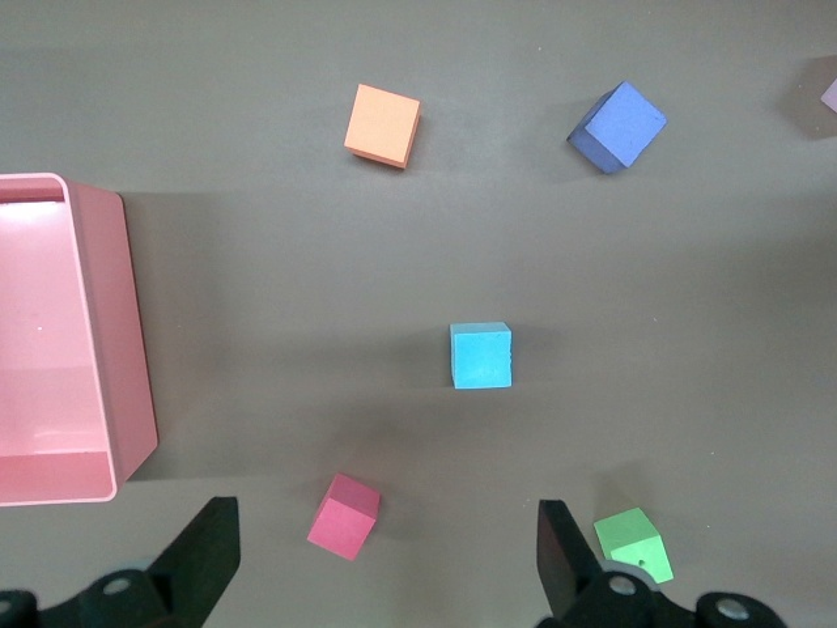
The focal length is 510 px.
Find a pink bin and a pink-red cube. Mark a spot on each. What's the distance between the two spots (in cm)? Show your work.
Pink bin: pixel (76, 411), depth ≈ 59.1 cm
Pink-red cube: pixel (347, 513), depth ≈ 55.8 cm
Difference across the image ≈ 34.1 cm
Depth difference = 59.1 − 55.8 = 3.3 cm
Distance = √(difference across the image² + depth difference²) = √(34.1² + 3.3²) = 34.3 cm
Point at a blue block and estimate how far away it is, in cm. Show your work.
Position in the image: (617, 130)
Opposite edges: (594, 107), (641, 150)
Size in the image = √((641 − 594)² + (150 − 107)²) = 64 px
Real size ≈ 6.3 cm
Depth = focal length × real size / size in the image = 510 × 6.3 / 64 = 50.2 cm
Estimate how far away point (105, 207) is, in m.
0.51
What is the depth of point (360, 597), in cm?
64.4
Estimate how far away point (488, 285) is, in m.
0.57
